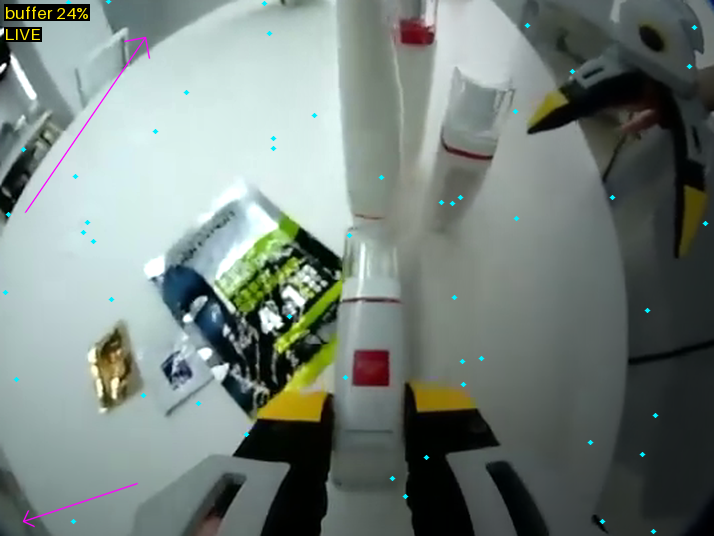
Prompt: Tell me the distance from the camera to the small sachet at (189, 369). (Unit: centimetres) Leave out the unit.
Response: 16.4

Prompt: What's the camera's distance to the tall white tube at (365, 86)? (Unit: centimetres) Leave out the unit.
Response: 8.6

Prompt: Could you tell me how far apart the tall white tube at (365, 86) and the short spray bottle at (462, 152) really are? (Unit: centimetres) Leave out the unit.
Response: 6.2

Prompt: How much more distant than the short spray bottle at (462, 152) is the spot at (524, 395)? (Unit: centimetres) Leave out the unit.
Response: 2.8

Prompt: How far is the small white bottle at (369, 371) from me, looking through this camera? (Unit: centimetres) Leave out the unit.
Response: 10.4

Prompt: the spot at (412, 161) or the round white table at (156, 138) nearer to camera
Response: spot at (412, 161)

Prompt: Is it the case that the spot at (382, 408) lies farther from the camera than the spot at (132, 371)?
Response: No

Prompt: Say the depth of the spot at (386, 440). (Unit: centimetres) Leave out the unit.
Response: 9.0

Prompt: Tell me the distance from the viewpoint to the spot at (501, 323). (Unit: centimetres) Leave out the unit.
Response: 17.3

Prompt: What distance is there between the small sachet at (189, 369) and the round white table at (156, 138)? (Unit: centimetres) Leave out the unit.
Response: 30.8

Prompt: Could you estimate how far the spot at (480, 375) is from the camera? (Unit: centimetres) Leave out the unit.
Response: 16.0

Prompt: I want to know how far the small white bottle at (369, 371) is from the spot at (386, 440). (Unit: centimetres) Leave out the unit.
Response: 2.8

